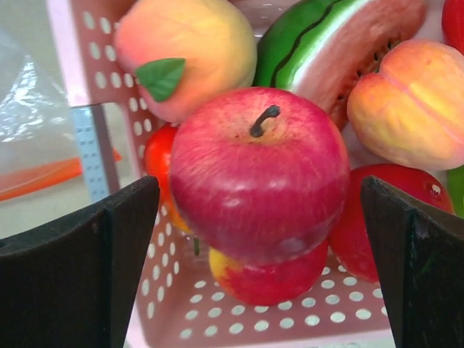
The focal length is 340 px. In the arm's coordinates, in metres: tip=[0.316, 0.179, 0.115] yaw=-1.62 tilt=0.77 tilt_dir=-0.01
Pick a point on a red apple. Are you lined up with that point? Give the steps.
Red apple: pixel (258, 174)
Where the gripper would land if lowered vertically: (259, 183)
Offset right in the picture ≈ 0.001 m
Offset up in the picture ≈ 0.010 m
Picture right, in the arm's axes = (cos(yaw), sin(yaw)) = (cos(-1.62), sin(-1.62)) = (-0.049, -0.999)
Picture up, in the arm's axes = (-sin(yaw), cos(yaw)) = (0.999, -0.049)
Move = offset right × picture right + offset up × picture up = 0.001 × (-0.049, -0.999) + 0.010 × (0.999, -0.049) = (0.010, -0.001) m
New position = tip + move = (0.316, 0.179) + (0.010, -0.001) = (0.326, 0.178) m
Length of the move = √(0.010² + (-0.001)²) = 0.010 m
Lined up (within 0.02 m)? 0.010 < 0.02, so yes
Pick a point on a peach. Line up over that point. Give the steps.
Peach: pixel (416, 112)
Where the gripper would land if lowered vertically: (259, 183)
Offset right in the picture ≈ 0.079 m
Offset up in the picture ≈ 0.031 m
Picture right, in the arm's axes = (cos(yaw), sin(yaw)) = (cos(-1.62), sin(-1.62)) = (-0.049, -0.999)
Picture up, in the arm's axes = (-sin(yaw), cos(yaw)) = (0.999, -0.049)
Move = offset right × picture right + offset up × picture up = 0.079 × (-0.049, -0.999) + 0.031 × (0.999, -0.049) = (0.027, -0.080) m
New position = tip + move = (0.316, 0.179) + (0.027, -0.080) = (0.343, 0.099) m
Length of the move = √(0.027² + (-0.080)²) = 0.084 m
Lined up before moving (within 0.02 m)? 0.084 ≥ 0.02, so no
